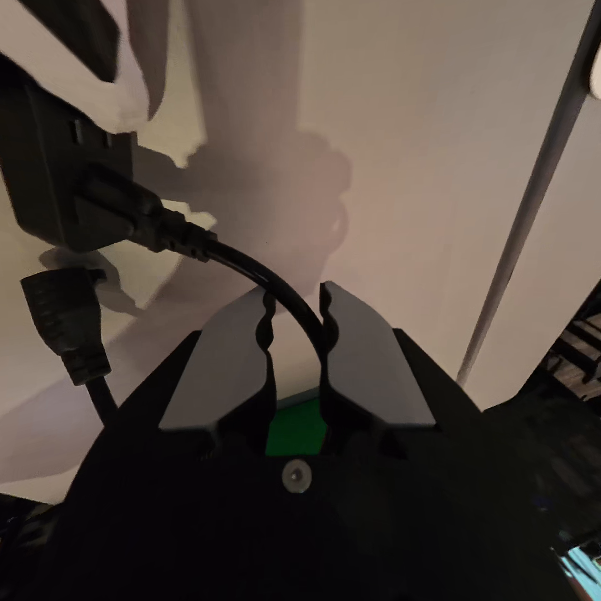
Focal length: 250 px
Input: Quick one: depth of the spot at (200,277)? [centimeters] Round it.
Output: 18
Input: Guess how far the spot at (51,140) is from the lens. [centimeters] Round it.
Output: 9
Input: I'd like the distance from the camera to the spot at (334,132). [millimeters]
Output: 147
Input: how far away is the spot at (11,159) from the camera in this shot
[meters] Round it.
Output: 0.09
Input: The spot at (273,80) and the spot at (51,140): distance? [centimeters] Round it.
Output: 10
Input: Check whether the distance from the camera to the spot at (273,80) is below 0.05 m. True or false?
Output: False
